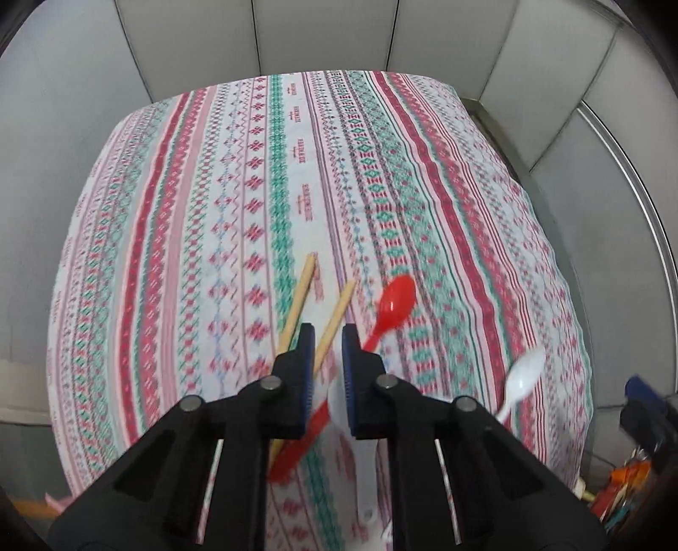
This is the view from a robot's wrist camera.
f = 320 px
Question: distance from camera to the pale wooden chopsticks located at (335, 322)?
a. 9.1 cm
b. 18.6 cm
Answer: b.

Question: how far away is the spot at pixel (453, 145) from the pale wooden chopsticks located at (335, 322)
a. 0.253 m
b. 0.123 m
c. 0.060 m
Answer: a.

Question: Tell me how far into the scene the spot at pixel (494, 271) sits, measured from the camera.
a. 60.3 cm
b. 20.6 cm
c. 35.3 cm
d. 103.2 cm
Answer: b.

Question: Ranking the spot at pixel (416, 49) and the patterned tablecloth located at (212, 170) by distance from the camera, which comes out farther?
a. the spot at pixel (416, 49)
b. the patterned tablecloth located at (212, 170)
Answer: a.

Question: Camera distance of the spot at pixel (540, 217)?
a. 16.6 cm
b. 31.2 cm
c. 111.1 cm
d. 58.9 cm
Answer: d.

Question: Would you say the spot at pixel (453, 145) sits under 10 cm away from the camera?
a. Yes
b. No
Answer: b.

